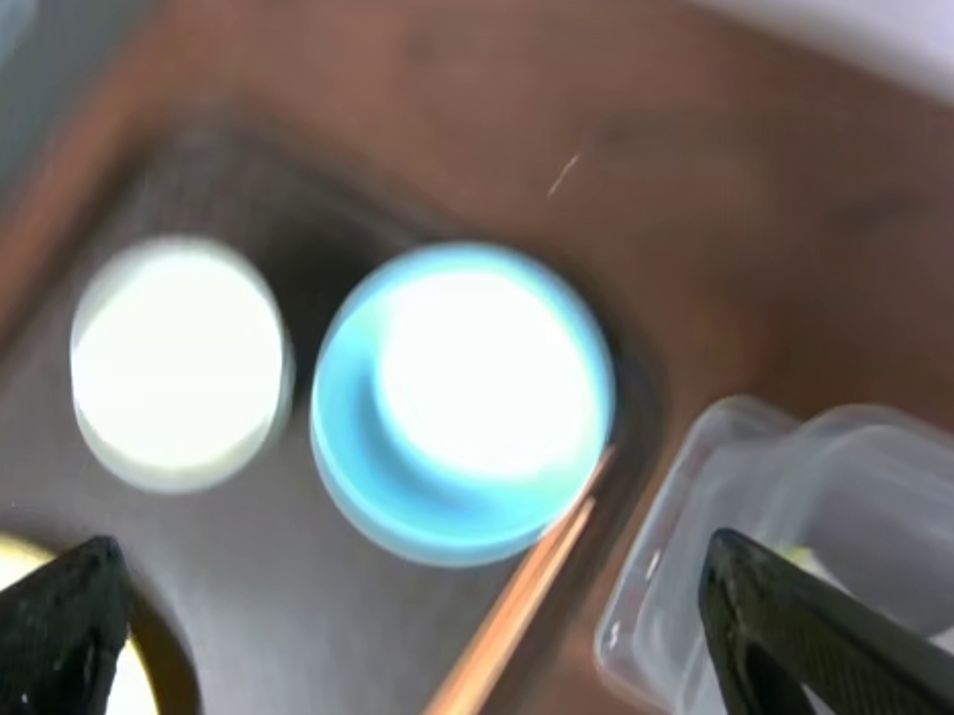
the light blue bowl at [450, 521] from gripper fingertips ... 212 millimetres.
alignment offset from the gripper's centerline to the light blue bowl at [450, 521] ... Right: 22 millimetres, down: 125 millimetres.
